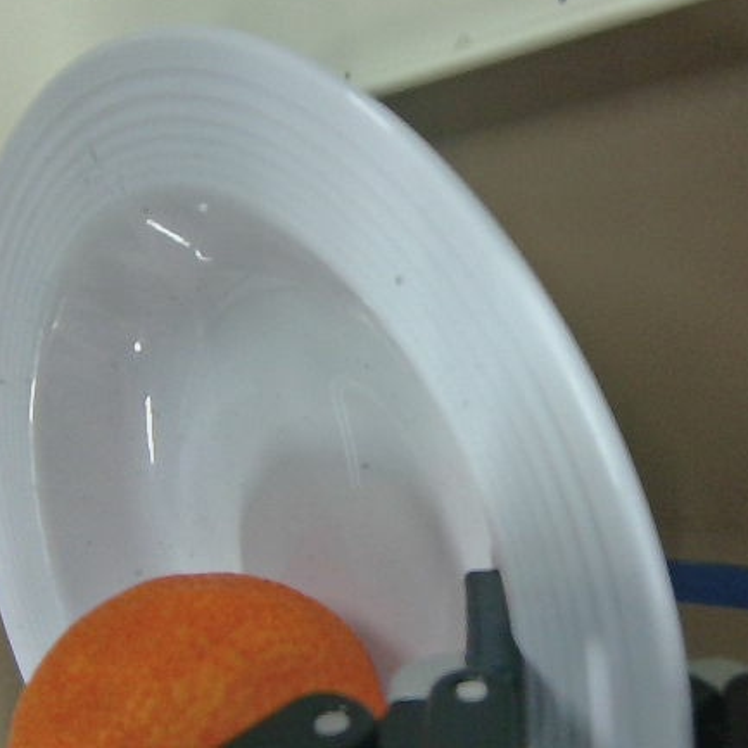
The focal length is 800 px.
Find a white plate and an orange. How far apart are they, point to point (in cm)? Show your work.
White plate: pixel (261, 349), depth ≈ 19.0 cm
Orange: pixel (185, 660), depth ≈ 14.9 cm
Offset across the image ≈ 5.7 cm
Depth offset = 19.0 - 14.9 = 4.1 cm
Straight-line distance = √(offset across the image² + depth offset²) = √(5.7² + 4.1²) = 7.0 cm
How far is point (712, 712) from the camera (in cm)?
10.7
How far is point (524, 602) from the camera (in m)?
0.125
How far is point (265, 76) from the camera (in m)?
0.135
